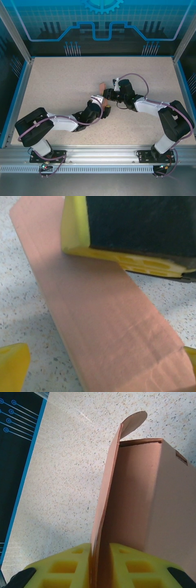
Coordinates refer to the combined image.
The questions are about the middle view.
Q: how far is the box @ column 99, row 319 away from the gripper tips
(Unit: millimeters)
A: 29 mm
